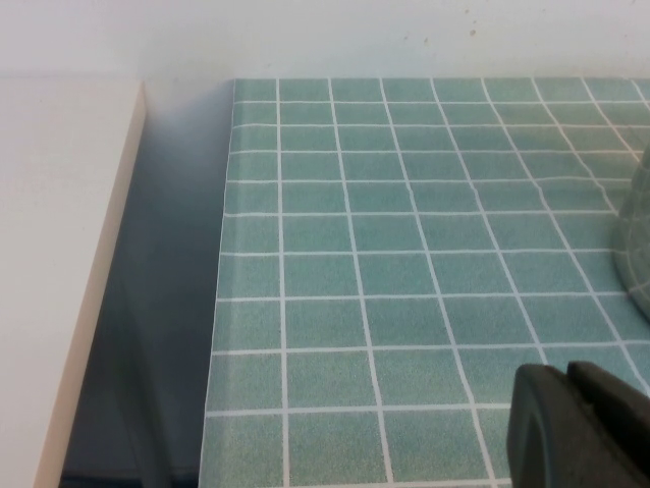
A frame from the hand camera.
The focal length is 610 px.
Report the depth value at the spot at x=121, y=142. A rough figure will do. 20 in.
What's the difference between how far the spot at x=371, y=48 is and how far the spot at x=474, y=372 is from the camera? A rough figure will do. 10 in.
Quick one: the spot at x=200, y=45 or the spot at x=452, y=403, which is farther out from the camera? The spot at x=200, y=45.
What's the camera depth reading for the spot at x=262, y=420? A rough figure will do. 13 in.
